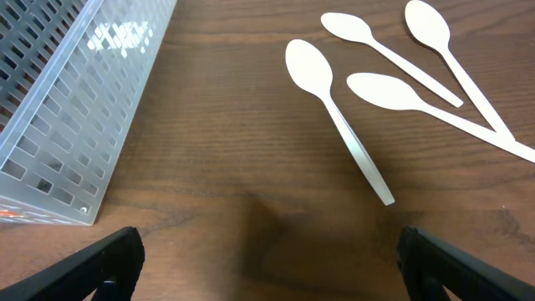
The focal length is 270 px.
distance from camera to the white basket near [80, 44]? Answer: ~17.7 cm
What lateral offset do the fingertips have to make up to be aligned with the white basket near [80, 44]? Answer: Left 12.2 cm
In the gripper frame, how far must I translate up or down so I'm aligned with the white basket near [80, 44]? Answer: Up 6.0 cm
